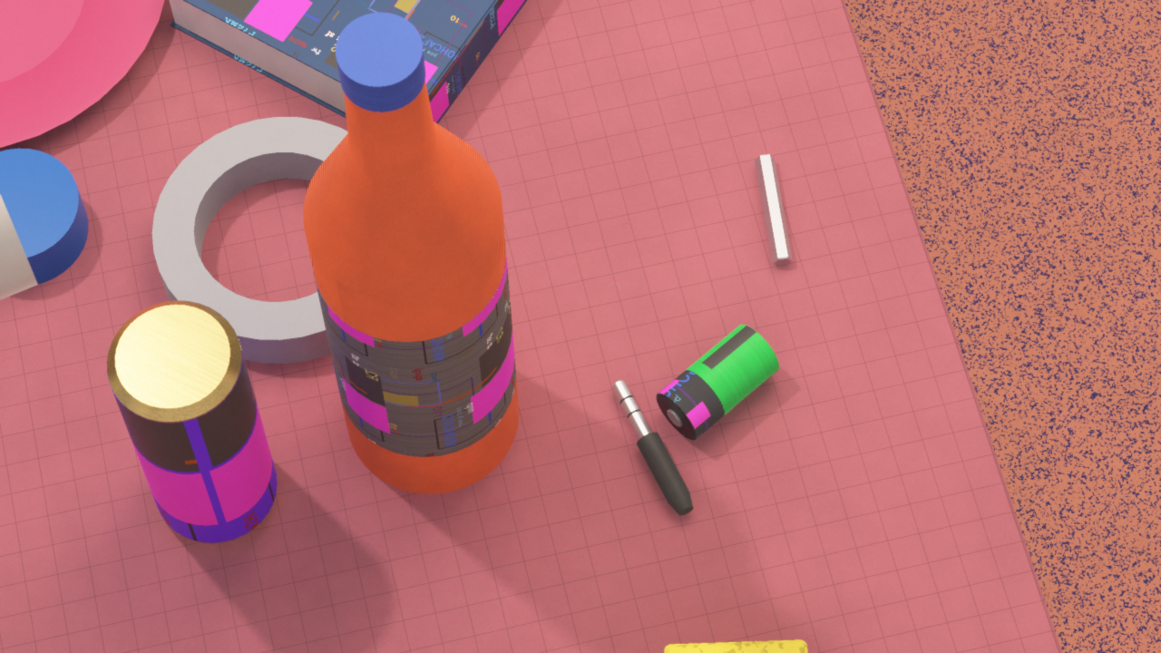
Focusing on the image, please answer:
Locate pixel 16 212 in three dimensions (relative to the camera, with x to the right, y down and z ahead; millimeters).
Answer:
(-252, -51, 1248)

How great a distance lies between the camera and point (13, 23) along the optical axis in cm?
131.9

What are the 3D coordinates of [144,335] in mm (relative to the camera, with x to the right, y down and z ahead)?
(-171, 3, 1099)

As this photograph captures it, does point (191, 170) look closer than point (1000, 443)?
Yes

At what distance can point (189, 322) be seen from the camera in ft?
3.61

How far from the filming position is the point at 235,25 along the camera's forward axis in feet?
4.21

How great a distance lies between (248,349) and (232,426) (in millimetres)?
122

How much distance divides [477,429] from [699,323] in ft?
0.43

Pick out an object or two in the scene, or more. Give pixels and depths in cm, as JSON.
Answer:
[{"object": "bottle", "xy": [412, 274], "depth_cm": 103.9}, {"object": "can", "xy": [193, 420], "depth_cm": 108.9}]

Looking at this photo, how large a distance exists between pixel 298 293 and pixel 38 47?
18.1cm

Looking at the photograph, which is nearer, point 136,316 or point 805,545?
point 136,316

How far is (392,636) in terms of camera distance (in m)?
1.18

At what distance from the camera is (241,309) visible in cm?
122.7

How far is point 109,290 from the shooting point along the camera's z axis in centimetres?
125.9

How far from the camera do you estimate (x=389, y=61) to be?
37.72 inches

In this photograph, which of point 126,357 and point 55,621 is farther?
point 55,621

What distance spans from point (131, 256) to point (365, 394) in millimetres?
184

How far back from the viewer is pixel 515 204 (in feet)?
4.19
